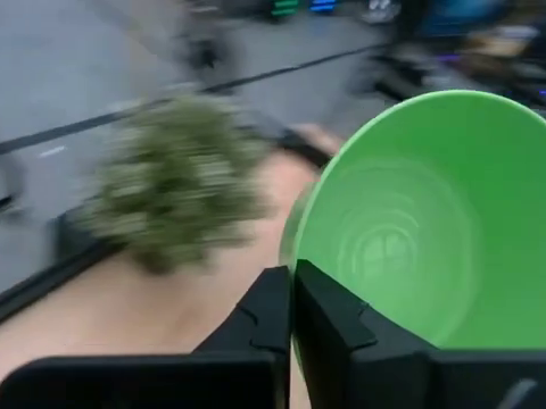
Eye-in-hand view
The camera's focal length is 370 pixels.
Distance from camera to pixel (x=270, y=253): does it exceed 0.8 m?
nope

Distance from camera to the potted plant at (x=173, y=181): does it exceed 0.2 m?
yep

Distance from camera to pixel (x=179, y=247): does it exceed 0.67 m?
nope

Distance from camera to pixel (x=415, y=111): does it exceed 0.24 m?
nope

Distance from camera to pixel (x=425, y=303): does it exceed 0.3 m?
nope

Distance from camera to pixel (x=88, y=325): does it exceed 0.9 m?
nope

